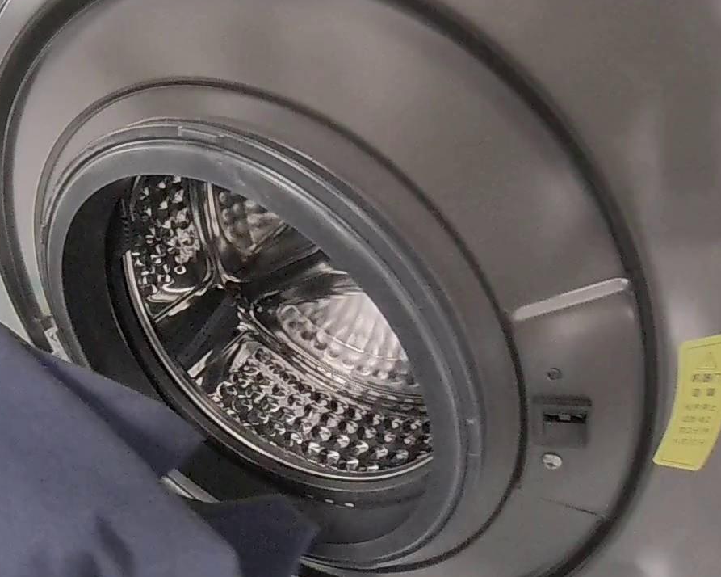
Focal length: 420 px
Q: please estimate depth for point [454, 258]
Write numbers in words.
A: fifteen centimetres
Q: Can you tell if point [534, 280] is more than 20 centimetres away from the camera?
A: no
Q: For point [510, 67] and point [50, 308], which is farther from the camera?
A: point [50, 308]
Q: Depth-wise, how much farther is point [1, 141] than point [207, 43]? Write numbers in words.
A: six centimetres
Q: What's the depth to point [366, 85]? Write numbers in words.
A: thirteen centimetres
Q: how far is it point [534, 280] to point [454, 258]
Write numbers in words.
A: three centimetres
